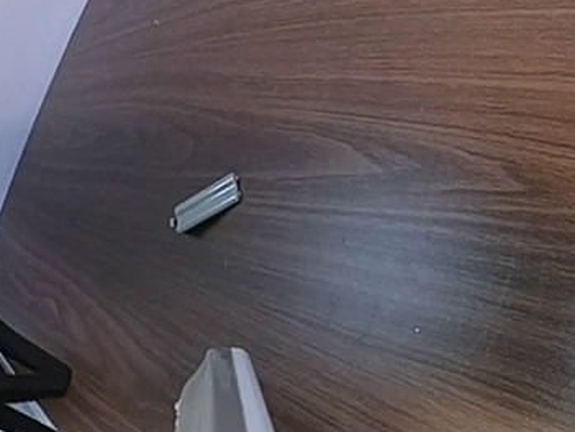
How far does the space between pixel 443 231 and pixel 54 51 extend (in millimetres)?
738

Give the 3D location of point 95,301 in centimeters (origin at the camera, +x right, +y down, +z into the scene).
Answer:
(-16.4, 7.4, 45.5)

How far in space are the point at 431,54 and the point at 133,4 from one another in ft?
1.472

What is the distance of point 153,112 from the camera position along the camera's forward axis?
49.3 cm

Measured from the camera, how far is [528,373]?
211 millimetres

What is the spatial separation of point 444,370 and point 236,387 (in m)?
0.144

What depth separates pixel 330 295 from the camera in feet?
0.966

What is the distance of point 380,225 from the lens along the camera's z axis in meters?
0.288

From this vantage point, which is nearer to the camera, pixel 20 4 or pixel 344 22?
pixel 344 22

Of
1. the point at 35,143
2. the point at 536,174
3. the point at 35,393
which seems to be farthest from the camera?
the point at 35,143

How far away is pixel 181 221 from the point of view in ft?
1.284

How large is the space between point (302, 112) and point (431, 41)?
0.321 feet

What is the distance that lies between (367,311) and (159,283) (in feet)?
0.600

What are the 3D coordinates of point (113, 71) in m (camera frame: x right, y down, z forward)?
(-0.192, -0.166, 0.592)

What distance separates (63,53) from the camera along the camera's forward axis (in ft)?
2.639

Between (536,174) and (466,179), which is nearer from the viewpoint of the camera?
(536,174)

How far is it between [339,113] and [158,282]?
0.599 ft

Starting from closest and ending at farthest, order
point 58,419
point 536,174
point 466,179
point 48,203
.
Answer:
point 536,174
point 466,179
point 58,419
point 48,203

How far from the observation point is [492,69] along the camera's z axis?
271mm

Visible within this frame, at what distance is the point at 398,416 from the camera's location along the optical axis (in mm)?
243

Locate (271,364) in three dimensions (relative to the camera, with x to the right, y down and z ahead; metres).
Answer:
(-0.008, 0.083, 0.305)

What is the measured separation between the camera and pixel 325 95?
34.8cm

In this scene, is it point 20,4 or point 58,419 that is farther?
point 20,4
